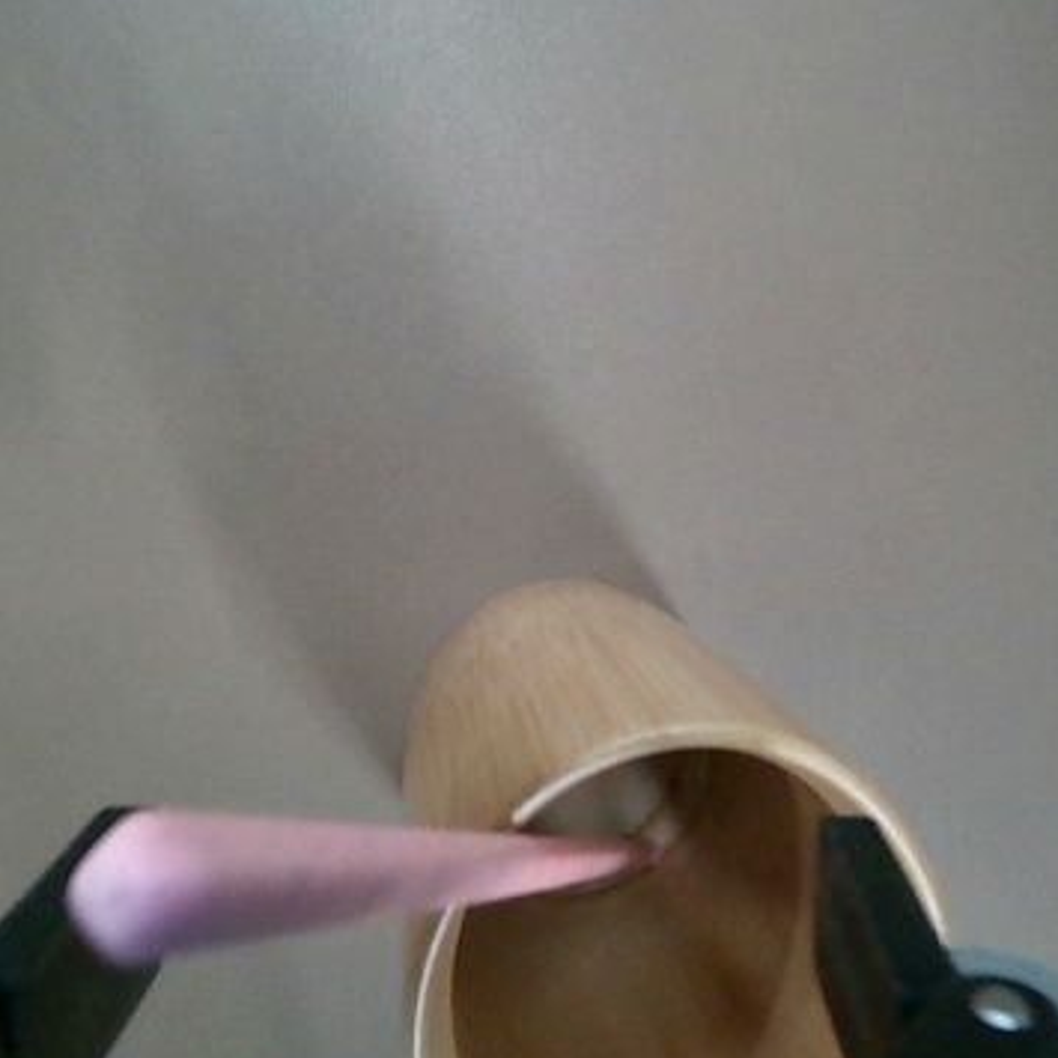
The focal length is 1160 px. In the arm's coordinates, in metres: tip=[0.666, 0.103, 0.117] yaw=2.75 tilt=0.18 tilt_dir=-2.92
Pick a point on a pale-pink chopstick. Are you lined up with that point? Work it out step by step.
Pale-pink chopstick: at (183, 880)
Where the gripper would land: (500, 844)
Error right in the picture ≈ -0.034 m
Error up in the picture ≈ 0.019 m, ignoring height (the point only appears below the landing spot because of the viewpoint)
Picture right, in the arm's axes = (cos(yaw), sin(yaw)) = (cos(2.75), sin(2.75)) = (-0.924, 0.382)
Picture up, in the arm's axes = (-sin(yaw), cos(yaw)) = (-0.382, -0.924)
Move = error right × picture right + error up × picture up = -0.034 × (-0.924, 0.382) + 0.019 × (-0.382, -0.924) = (0.024, -0.031) m
New position = tip + move = (0.666, 0.103) + (0.024, -0.031) = (0.690, 0.072) m
Distance to move = √(0.024² + (-0.031)²) = 0.039 m
Lined up (within 0.02 m)? 0.039 ≥ 0.02, so no
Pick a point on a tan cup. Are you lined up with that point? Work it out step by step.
Tan cup: at (645, 1002)
Where the gripper would land: (500, 844)
Error right in the picture ≈ 0.033 m
Error up in the picture ≈ -0.057 m
Picture right, in the arm's axes = (cos(yaw), sin(yaw)) = (cos(2.75), sin(2.75)) = (-0.924, 0.382)
Picture up, in the arm's axes = (-sin(yaw), cos(yaw)) = (-0.382, -0.924)
Move = error right × picture right + error up × picture up = 0.033 × (-0.924, 0.382) + (-0.057) × (-0.382, -0.924) = (-0.009, 0.065) m
New position = tip + move = (0.666, 0.103) + (-0.009, 0.065) = (0.657, 0.168) m
Distance to move = √((-0.009)² + 0.065²) = 0.066 m
Lined up (within 0.02 m)? 0.066 ≥ 0.02, so no
